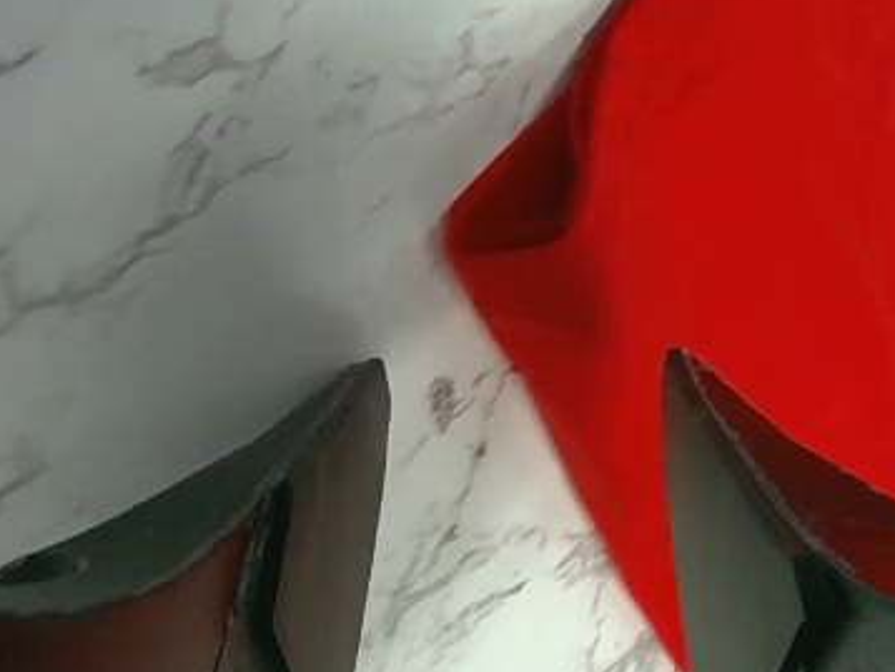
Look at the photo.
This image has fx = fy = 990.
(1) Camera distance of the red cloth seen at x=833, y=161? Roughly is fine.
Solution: 10 in
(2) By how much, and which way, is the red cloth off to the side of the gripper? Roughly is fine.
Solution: 3 in right
